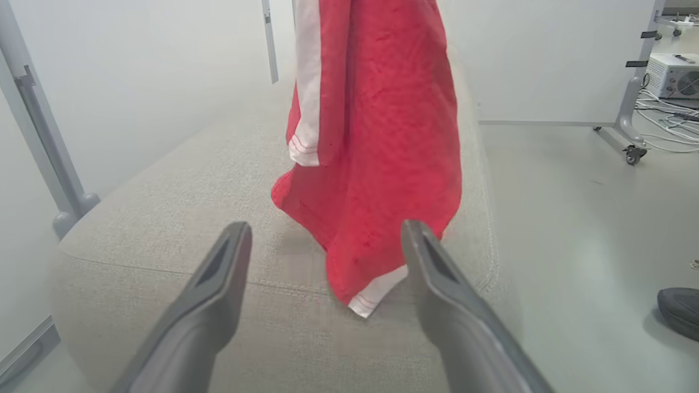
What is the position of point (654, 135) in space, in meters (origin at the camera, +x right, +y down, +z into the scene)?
(1.168, -0.233, 1.457)

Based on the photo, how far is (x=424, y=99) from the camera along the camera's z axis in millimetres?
257

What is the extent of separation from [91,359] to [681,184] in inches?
60.45

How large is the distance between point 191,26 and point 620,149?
1.45 metres

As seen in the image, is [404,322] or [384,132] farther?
[404,322]

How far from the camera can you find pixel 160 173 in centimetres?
54.2

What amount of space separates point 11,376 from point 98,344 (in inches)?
16.56

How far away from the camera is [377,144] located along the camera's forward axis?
27.3cm

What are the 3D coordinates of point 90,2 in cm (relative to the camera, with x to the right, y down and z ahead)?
(-51.6, -38.8, 71.8)

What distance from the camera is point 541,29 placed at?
125.5 cm

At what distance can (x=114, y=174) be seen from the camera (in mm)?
830

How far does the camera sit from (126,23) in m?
0.82

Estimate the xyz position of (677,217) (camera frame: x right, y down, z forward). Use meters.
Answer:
(0.867, 0.055, 0.999)

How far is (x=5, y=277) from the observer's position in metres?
0.60

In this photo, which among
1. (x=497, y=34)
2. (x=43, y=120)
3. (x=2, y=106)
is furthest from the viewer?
(x=497, y=34)

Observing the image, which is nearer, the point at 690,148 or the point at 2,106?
the point at 2,106

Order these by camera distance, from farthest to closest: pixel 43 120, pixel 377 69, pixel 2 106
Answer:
1. pixel 43 120
2. pixel 2 106
3. pixel 377 69

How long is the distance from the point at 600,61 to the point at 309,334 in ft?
4.54

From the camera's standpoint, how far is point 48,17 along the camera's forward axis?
0.64 meters

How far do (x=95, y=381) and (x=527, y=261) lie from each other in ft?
2.81

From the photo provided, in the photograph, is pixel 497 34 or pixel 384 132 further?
pixel 497 34

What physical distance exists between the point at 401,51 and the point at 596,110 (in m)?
1.39

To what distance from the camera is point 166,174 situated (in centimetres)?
53.5
